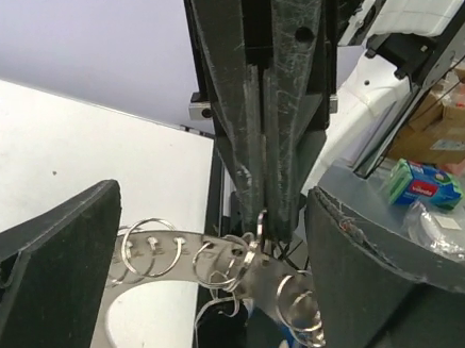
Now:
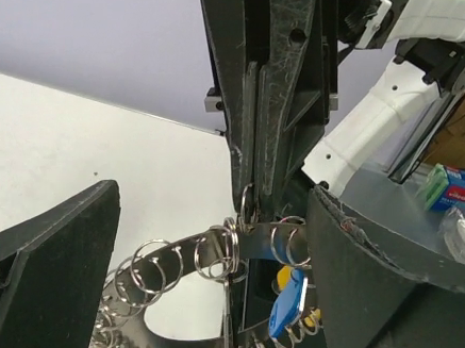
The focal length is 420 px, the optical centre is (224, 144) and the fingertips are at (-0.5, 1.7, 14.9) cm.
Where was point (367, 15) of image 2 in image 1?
[354, 10]
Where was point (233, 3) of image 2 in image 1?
out of view
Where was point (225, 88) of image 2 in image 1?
[224, 98]
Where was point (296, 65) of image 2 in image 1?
[305, 69]
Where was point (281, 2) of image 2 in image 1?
out of view
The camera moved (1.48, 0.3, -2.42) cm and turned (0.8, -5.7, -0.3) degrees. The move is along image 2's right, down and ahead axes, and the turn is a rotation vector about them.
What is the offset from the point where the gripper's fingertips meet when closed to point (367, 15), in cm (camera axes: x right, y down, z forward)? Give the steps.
In image 1: (354, 10)
Lens distortion: small
With the camera's turn undone = (354, 10) rotated by (-0.8, 5.7, 0.3) degrees = (401, 12)
Parallax in x = 401 - 367 = 34 px
Pixels from centre = 401 - 224 = 177 px
Depth = (focal length * move right - pixels from centre * move ahead) / parallax = (420 * 1.48 - 177 * (-2.42)) / 34 = (621.6 - (-428.34)) / 34 = 1049.94 / 34 = 30.9 cm
Right of the camera = (x - centre x) * depth / focal length = (367 - 224) * 30.9 / 420 = 10.5 cm
Down from the camera = (y - centre y) * depth / focal length = (15 - 144) * 30.9 / 420 = -9.5 cm
From the fingertips = (right, down, depth) - fingertips = (10.5, -9.5, 30.9) - (-0.5, 1.7, 14.9) = (11.0, -11.2, 16.0) cm
Would closing now pinch that exact spot? no
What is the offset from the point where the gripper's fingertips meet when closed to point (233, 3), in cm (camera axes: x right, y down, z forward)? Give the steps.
In image 1: out of view, so can't triangulate
Depth by eye ~ 19.7 cm
Right of the camera = (x - centre x) * depth / focal length = (233 - 224) * 19.7 / 420 = 0.4 cm
Down from the camera = (y - centre y) * depth / focal length = (3 - 144) * 19.7 / 420 = -6.6 cm
From the fingertips = (right, down, depth) - fingertips = (0.4, -6.6, 19.7) - (-0.5, 1.7, 14.9) = (0.9, -8.3, 4.8) cm
Would closing now pinch that exact spot? no
